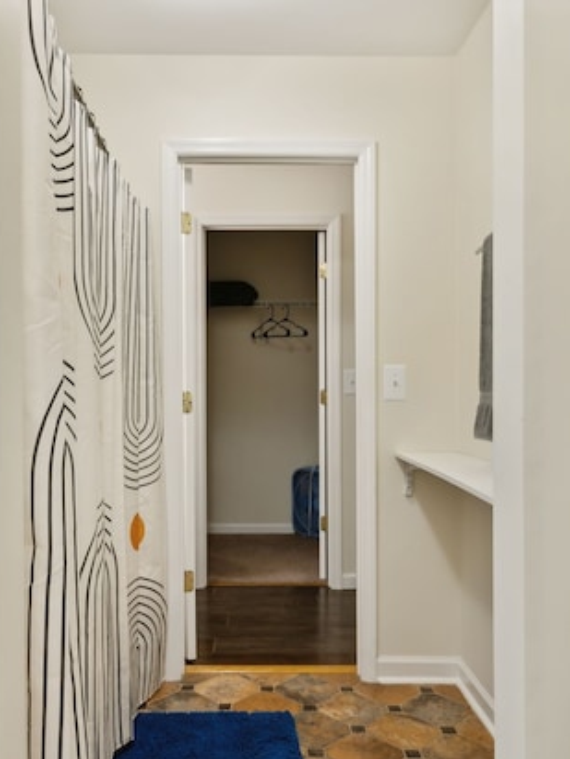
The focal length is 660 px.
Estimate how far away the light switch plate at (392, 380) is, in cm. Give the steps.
Opposite edges: (394, 364), (394, 401)
Actual size ≈ 14.5 cm
Apparent size = 401 - 364 = 37 px
Depth = focal length * actual size / apparent size = 660 * 14.5 / 37 = 258.6 cm
